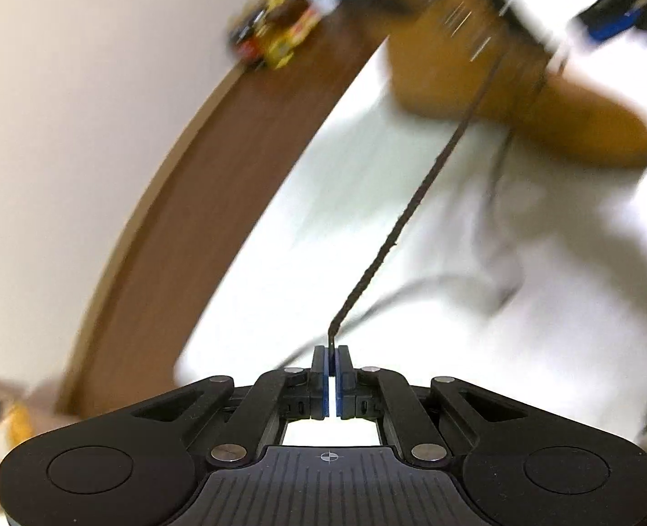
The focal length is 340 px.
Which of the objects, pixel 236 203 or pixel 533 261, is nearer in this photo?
pixel 533 261

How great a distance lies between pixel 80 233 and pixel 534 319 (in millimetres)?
1749

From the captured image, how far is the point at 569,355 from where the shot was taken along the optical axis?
24.2cm

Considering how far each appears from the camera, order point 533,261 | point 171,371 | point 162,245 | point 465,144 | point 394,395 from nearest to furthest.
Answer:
point 394,395 → point 533,261 → point 465,144 → point 171,371 → point 162,245

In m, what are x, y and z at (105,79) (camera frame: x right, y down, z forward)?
(-1.010, -0.853, 1.184)

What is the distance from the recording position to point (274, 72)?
1718mm

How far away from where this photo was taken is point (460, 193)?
338 mm

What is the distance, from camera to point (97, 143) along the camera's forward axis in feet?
4.197

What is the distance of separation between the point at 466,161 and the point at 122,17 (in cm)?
170.7

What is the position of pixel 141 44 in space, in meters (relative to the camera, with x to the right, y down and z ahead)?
(-0.895, -1.076, 1.255)

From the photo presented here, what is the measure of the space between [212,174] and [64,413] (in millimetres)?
1572

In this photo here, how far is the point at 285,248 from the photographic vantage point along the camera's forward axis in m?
0.388

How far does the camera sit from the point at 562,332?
25.2cm

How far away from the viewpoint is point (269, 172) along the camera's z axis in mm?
1412

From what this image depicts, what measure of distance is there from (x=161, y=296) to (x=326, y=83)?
1.255 meters

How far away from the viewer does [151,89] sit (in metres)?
1.417

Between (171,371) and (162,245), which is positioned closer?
(171,371)

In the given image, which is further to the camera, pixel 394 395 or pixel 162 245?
pixel 162 245

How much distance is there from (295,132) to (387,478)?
1.533 metres

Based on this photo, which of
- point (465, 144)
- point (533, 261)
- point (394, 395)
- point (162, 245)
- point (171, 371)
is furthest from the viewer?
point (162, 245)

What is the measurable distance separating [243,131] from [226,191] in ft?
1.187

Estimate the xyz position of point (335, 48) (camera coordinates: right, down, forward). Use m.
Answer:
(0.059, -1.178, 1.623)

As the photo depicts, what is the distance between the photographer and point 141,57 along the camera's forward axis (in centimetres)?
129.1
